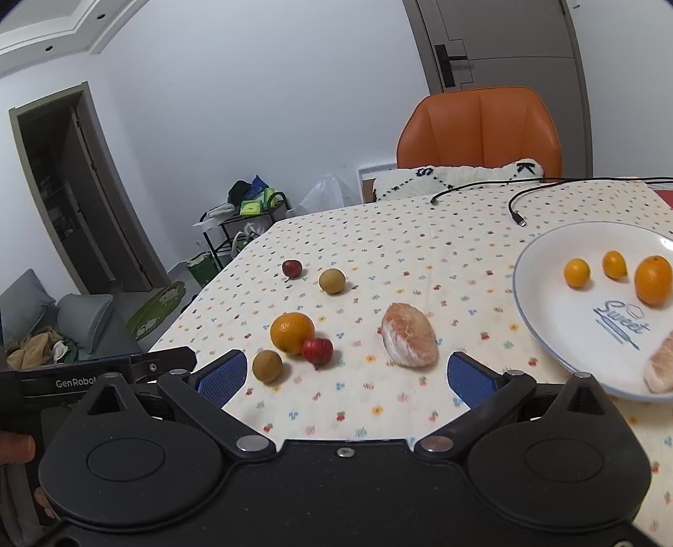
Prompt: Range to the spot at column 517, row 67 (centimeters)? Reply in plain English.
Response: Close to 113.0cm.

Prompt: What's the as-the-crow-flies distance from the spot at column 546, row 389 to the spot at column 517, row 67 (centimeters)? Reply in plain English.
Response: Straight line: 170.9cm.

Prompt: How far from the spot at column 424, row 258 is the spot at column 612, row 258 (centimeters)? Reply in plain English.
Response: It comes to 20.2cm.

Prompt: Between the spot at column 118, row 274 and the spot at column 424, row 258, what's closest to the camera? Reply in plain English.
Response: The nearer one is the spot at column 424, row 258.

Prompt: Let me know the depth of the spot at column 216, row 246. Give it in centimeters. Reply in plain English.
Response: Estimated at 217.6cm.

